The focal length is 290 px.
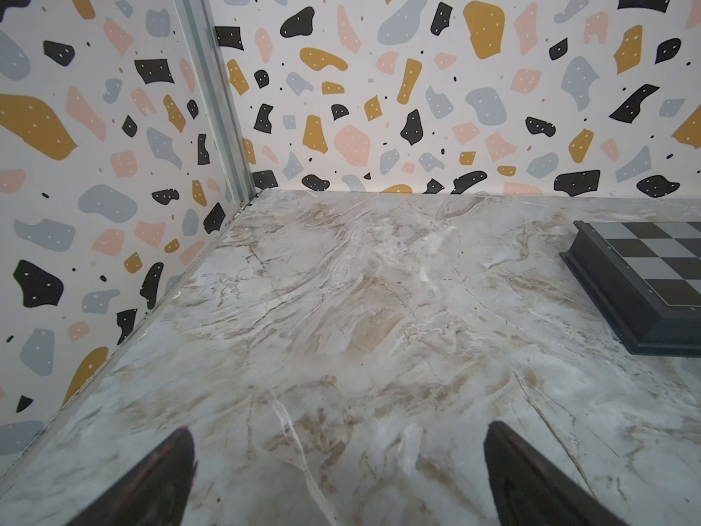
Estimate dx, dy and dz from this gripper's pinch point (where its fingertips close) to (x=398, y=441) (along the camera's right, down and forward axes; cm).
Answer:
(3.4, 5.5, 9.6)

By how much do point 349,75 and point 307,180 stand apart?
16.4 centimetres

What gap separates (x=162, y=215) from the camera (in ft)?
1.227

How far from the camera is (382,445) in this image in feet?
0.618

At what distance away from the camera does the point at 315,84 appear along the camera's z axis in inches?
16.95

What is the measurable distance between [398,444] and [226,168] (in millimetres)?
463

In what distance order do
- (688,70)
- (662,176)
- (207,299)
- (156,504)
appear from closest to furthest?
(156,504) < (207,299) < (688,70) < (662,176)

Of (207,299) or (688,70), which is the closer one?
(207,299)

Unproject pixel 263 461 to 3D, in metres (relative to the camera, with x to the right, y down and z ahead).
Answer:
(-0.056, 0.119, 0.183)

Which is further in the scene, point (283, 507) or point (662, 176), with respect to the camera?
point (662, 176)

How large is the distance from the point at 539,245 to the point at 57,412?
517 mm

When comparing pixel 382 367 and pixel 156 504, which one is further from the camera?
pixel 382 367

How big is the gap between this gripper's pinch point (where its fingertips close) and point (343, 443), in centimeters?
11.3

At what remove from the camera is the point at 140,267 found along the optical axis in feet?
1.137

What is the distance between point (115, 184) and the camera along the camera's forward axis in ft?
1.026

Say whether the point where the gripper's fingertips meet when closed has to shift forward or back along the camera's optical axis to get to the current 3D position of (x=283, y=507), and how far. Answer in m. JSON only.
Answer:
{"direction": "forward", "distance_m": 0.071}

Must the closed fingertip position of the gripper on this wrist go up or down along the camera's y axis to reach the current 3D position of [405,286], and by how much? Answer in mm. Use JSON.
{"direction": "up", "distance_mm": 30}

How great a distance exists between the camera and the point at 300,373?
0.755 ft

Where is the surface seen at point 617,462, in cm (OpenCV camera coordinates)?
(15.8, 11.1, 17.7)

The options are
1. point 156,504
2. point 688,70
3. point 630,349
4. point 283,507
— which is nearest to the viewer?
point 156,504

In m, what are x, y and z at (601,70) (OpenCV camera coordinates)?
(0.302, -0.216, 0.373)

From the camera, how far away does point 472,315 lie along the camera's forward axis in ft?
0.875

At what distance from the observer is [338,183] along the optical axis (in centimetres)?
50.7

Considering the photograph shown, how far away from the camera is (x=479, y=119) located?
1.382 ft

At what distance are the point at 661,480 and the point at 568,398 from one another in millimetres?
53

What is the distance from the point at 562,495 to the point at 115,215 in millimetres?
405

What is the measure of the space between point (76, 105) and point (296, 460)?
0.354 m
